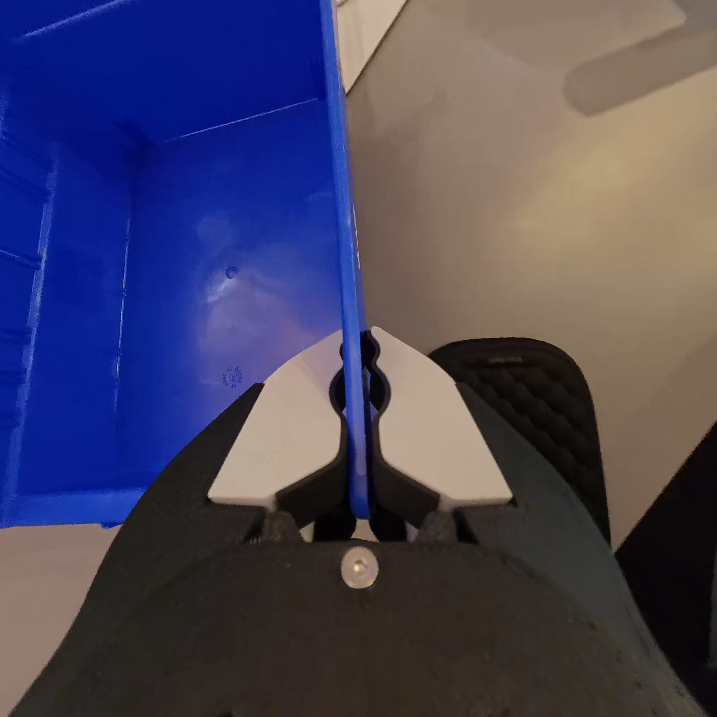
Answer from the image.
Query: Say the depth of pixel <705, 493>. Use metres. Just the number.
Result: 0.242
Query: farther from camera: pixel <263, 644> or pixel <176, 290>?
Result: pixel <176, 290>
Query: Not the pixel distance, the real one: how far is pixel <190, 35> from the blue box at <193, 230>? Use metres. Just the number.
Result: 0.113
Query: Quick sanity check: the blue box at <193, 230> more than 0.4 meters out from the camera? Answer yes or no.
Result: no
Query: i need the depth for pixel <568, 361>
Use metres. Just the number.
Result: 0.211
Query: Checking: how far is pixel <190, 35> from my camera right now? Use metres. Just the number.
Result: 0.189
